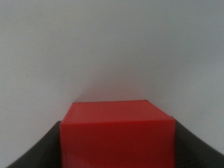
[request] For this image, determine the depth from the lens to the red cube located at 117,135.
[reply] 3.7 inches.
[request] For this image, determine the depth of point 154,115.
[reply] 4.1 inches.
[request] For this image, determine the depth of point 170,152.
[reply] 4.0 inches.
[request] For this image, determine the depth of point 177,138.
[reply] 3.7 inches.
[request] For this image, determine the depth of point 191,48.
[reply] 5.5 inches.
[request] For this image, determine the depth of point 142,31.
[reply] 5.3 inches.
